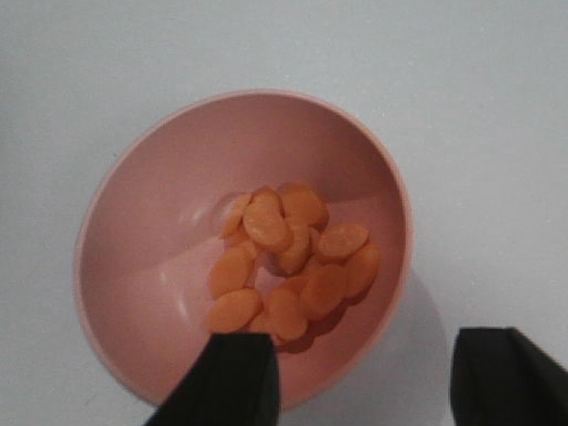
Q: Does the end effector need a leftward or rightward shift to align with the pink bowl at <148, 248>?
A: Left
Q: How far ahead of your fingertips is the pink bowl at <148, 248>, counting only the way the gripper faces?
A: About 13.2 cm
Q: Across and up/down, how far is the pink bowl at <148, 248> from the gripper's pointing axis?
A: Left: 9.7 cm / down: 2.9 cm
